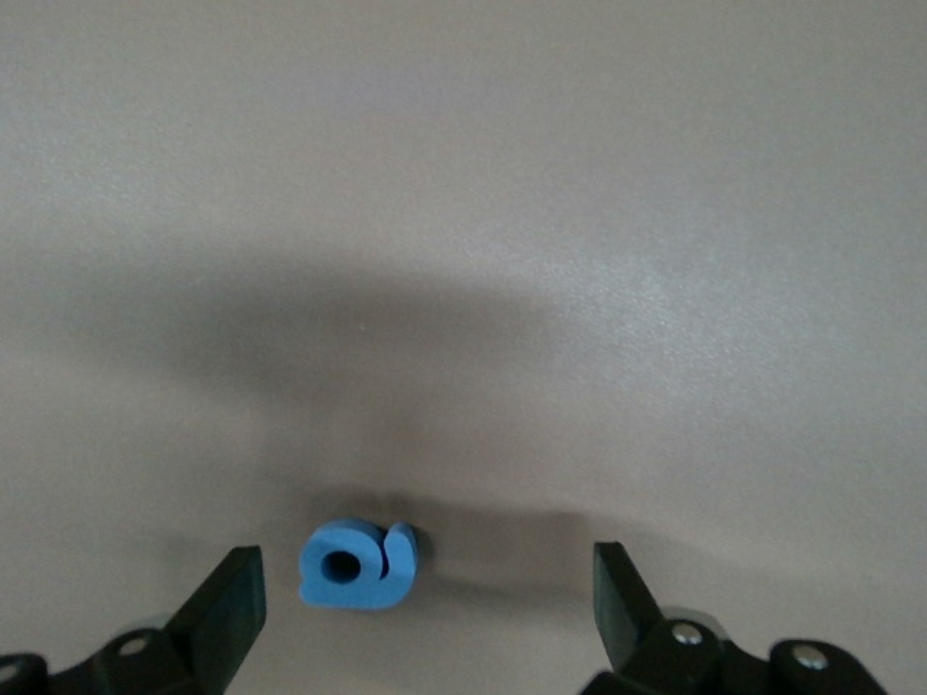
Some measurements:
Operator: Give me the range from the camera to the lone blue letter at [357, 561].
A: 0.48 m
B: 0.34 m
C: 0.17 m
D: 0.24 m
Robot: C
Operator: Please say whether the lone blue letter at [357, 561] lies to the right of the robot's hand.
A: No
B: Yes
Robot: A
